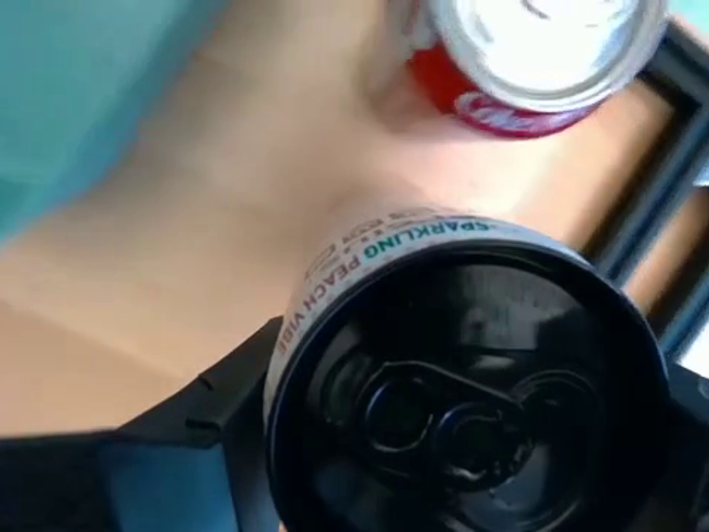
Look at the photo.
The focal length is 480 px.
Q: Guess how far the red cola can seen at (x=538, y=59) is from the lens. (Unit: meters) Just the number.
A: 0.105
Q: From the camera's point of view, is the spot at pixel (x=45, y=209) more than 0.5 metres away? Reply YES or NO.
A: NO
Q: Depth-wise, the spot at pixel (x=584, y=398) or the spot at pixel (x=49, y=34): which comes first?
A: spot at pixel (x=584, y=398)
